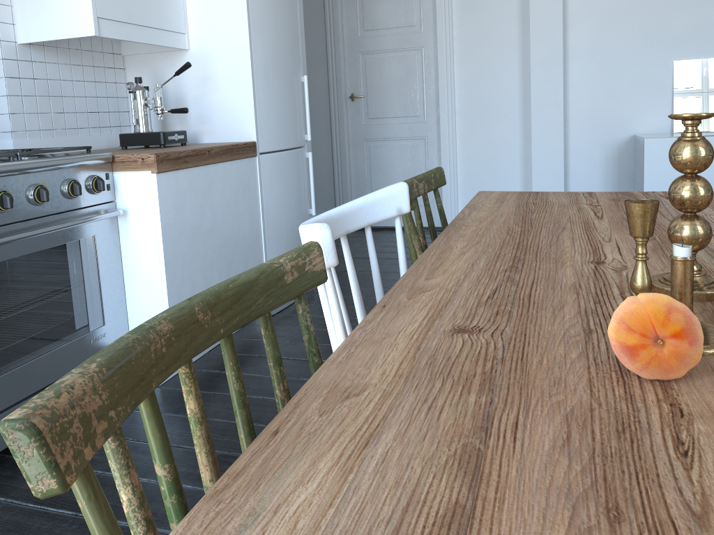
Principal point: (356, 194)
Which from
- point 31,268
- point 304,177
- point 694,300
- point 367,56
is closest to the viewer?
point 694,300

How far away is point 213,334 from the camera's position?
1.95 ft

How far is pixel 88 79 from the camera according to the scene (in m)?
2.84

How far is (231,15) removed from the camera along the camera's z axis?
287 cm

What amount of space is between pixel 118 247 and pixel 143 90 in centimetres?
82

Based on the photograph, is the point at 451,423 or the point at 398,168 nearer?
the point at 451,423

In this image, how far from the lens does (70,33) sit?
2.39 meters

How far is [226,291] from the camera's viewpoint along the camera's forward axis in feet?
2.05

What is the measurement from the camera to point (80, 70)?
2.80 meters

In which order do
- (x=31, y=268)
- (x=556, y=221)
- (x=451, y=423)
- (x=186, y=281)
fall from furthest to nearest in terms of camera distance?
1. (x=186, y=281)
2. (x=31, y=268)
3. (x=556, y=221)
4. (x=451, y=423)

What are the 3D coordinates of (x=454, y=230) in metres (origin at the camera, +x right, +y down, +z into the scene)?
(0.21, 0.08, 1.33)

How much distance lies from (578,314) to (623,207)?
2.85 ft

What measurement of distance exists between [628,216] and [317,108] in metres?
4.52

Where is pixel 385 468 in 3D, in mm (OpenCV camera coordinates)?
(22, 205, 458)

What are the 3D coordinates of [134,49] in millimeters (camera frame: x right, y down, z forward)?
(-1102, -716, 3037)

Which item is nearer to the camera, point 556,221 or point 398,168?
point 556,221

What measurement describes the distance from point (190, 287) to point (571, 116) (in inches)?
129

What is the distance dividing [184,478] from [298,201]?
70.8 inches

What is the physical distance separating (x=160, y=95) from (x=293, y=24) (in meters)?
0.92

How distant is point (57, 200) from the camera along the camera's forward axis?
2000mm

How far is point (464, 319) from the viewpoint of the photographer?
2.54 feet

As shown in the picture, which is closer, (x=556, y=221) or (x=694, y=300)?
(x=694, y=300)

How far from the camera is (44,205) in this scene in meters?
1.95
